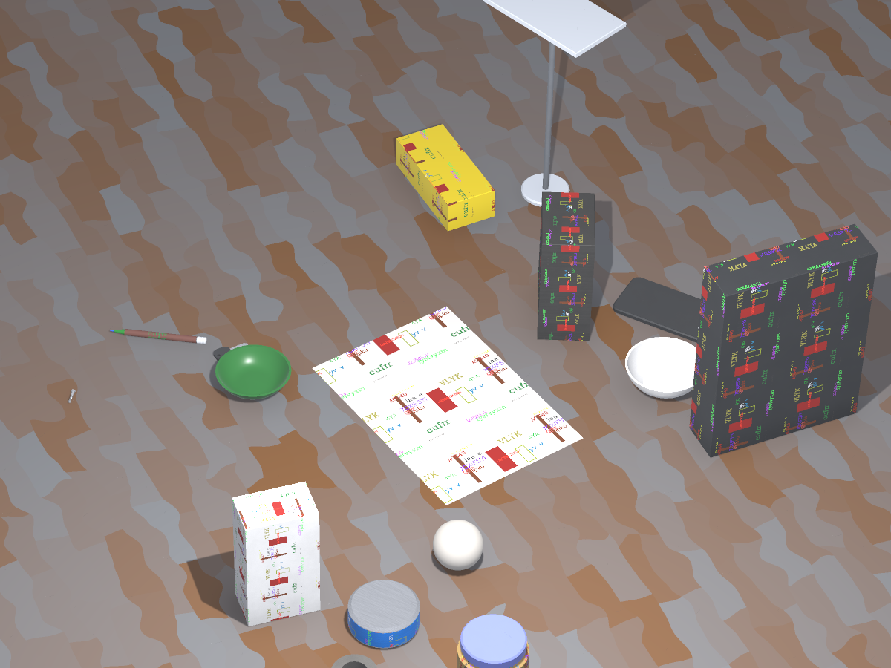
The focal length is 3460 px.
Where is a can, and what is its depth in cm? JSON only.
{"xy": [383, 614], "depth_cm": 405.4}
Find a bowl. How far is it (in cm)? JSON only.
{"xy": [662, 367], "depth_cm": 442.1}
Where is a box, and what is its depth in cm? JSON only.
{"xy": [782, 339], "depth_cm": 421.6}
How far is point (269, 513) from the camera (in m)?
3.993
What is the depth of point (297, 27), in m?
4.935
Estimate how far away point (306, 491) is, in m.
4.020
